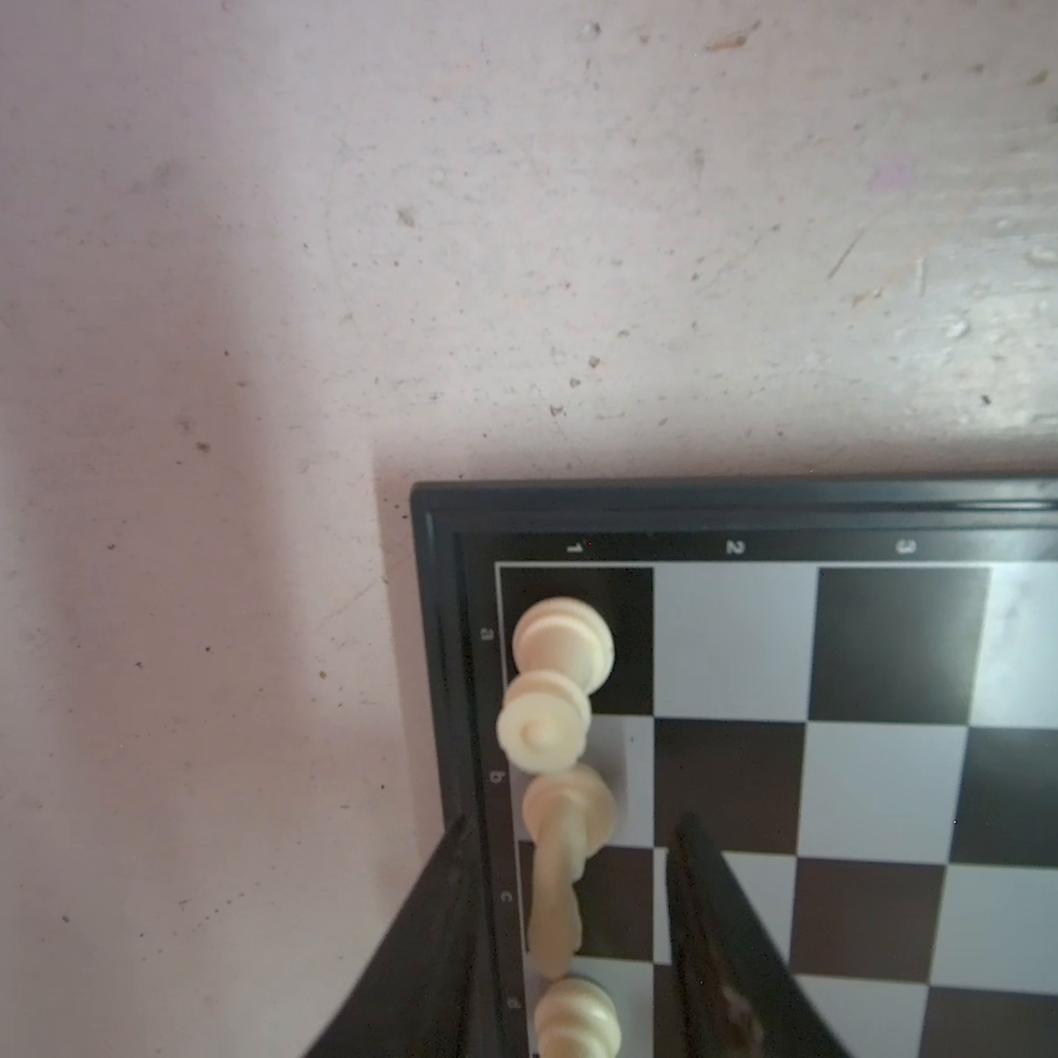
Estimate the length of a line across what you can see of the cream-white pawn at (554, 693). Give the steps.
Real size ≈ 2.8 cm
Edge pixels: (540, 773), (572, 598)
Size in the image = sqrt((572 - 540)^2 + (773 - 598)^2) = 178 px
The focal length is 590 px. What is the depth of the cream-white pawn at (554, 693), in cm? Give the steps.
Distance from the camera = focal length * real size / size in the image = 590 * 2.8 / 178 = 9.3 cm
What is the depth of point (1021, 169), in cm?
9.9
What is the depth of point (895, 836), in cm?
11.0
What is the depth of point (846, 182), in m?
0.102
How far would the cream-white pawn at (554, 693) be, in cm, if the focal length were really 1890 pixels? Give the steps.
Distance from the camera = focal length * real size / size in the image = 1890 * 2.8 / 178 = 29.7 cm
